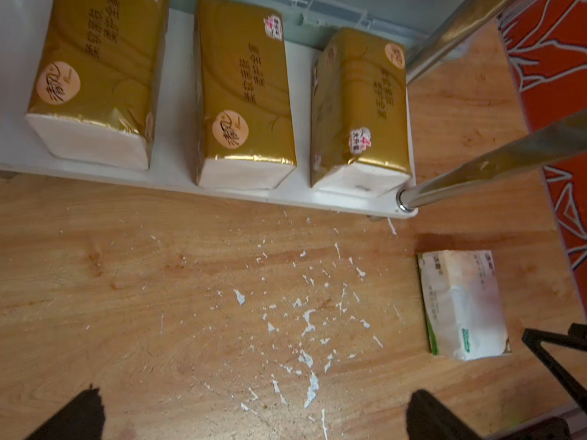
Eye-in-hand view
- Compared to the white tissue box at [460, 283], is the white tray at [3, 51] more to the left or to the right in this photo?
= left
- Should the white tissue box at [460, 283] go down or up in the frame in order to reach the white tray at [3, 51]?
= up
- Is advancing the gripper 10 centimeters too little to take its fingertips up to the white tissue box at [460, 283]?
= Yes
